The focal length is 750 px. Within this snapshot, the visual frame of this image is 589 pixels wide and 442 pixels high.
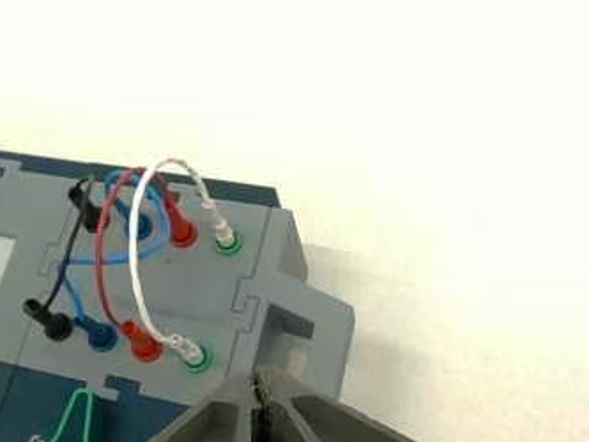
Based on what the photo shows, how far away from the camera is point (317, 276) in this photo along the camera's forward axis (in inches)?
17.05

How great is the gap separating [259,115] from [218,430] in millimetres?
395

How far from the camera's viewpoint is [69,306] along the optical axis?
0.347m

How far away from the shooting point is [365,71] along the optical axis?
491 mm

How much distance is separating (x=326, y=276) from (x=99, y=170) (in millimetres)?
141

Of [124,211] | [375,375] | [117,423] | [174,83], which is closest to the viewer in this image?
[117,423]

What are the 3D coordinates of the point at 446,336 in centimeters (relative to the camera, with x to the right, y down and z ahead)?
(8.0, 6.2, 41.0)

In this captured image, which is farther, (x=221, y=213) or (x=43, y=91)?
(x=43, y=91)

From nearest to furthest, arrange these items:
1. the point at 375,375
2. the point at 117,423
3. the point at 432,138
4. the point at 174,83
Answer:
the point at 117,423, the point at 375,375, the point at 432,138, the point at 174,83

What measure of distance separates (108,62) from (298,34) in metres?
0.132

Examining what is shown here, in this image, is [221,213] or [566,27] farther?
[566,27]

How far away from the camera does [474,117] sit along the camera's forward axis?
46.6cm

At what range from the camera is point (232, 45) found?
0.513 m

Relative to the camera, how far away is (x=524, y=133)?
0.458m

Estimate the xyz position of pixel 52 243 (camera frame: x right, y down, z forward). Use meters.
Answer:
(-0.121, 0.011, 0.363)

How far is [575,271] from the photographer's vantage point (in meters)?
0.418

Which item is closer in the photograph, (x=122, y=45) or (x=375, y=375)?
(x=375, y=375)

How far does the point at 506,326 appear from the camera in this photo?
0.409 meters

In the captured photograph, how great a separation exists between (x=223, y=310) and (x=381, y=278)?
12.1 centimetres

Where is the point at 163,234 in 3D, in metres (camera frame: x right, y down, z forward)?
(-0.062, 0.006, 0.351)

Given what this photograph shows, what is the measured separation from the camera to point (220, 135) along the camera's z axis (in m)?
0.483

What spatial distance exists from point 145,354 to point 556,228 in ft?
0.777

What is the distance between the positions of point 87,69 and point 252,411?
450mm
